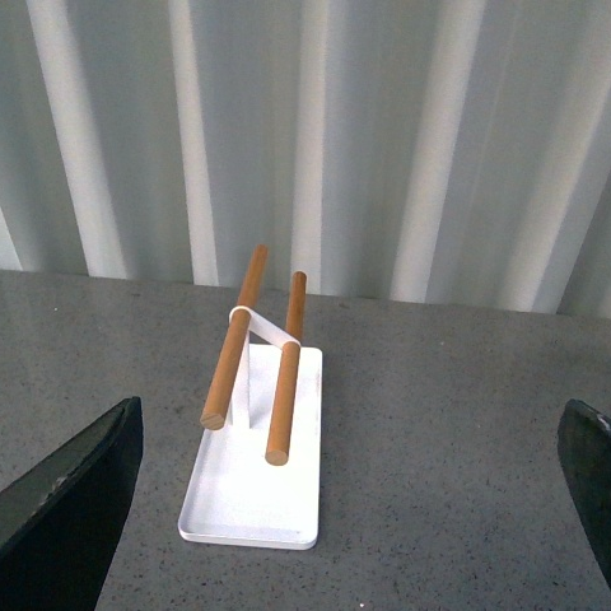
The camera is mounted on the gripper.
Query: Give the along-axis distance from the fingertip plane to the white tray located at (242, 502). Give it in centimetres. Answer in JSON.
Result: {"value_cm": 20.4}
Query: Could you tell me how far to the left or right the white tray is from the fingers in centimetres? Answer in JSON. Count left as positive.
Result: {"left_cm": 5.6}
